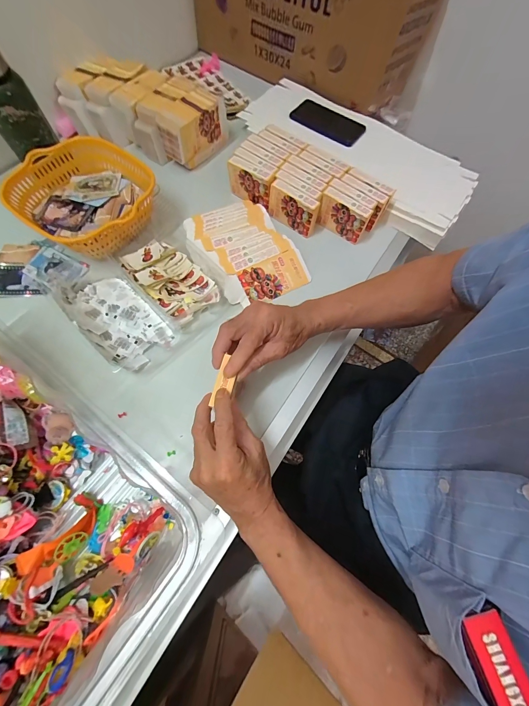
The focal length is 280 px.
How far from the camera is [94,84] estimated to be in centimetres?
55.2

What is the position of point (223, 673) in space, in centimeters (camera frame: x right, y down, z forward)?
(-7.0, 54.6, 48.2)

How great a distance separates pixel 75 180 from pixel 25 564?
1.911ft

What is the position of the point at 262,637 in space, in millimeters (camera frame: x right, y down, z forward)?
(-4, 631, 626)

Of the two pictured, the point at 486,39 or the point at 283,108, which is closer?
the point at 486,39

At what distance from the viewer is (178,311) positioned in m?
0.453

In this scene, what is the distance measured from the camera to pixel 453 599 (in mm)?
196

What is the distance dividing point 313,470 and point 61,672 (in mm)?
359

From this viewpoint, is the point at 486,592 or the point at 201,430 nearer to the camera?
the point at 486,592

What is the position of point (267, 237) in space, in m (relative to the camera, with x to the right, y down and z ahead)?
(0.006, -0.201, 0.491)

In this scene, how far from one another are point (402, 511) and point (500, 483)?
12.3 cm

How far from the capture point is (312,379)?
0.466 m

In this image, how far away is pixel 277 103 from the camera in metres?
0.665

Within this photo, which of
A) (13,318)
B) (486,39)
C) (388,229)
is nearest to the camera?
(486,39)

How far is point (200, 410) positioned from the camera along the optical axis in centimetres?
32.4

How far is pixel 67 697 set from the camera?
0.696ft

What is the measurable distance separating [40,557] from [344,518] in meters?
0.384

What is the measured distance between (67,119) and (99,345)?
55.9cm

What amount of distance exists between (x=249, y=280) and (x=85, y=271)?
10.92 inches

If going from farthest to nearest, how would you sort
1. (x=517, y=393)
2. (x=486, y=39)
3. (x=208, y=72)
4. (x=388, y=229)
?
(x=208, y=72) > (x=388, y=229) > (x=486, y=39) > (x=517, y=393)

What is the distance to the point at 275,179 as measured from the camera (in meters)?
0.499

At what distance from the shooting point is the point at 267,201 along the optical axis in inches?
20.85
